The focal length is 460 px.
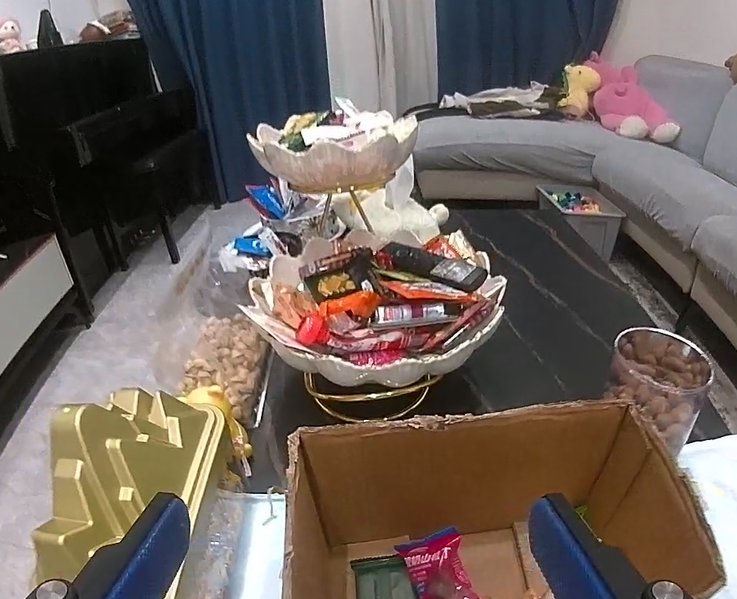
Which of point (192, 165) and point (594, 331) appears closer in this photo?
point (594, 331)

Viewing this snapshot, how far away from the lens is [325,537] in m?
0.321

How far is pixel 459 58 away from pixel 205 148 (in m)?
1.473

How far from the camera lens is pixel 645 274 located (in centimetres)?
153.6

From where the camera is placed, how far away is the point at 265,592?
31.3cm

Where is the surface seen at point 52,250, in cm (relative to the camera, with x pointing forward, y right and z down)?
(129.9, -106.6, -20.8)

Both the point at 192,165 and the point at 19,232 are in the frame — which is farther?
the point at 192,165

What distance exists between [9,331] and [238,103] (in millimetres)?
1697

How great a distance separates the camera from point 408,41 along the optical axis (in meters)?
2.233

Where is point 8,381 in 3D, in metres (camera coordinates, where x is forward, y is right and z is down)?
(1.045, -1.066, 0.197)

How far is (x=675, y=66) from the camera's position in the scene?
6.100 feet

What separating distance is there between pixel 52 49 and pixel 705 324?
259.8 centimetres

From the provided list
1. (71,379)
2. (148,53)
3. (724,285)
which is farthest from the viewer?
(148,53)

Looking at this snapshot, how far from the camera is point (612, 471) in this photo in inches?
11.56

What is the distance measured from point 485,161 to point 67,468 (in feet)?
5.800

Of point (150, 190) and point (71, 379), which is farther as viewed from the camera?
point (150, 190)

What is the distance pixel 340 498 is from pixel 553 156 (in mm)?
1746

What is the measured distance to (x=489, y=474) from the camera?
0.988 feet

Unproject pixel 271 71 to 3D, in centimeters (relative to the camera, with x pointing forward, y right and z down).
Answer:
(220.1, -49.5, -122.6)

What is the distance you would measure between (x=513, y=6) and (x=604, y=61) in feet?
2.024

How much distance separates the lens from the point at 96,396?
1.171 meters

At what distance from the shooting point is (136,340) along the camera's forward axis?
4.637 ft

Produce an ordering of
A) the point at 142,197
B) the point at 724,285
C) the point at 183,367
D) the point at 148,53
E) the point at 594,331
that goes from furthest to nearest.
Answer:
the point at 148,53 > the point at 142,197 > the point at 724,285 > the point at 594,331 > the point at 183,367
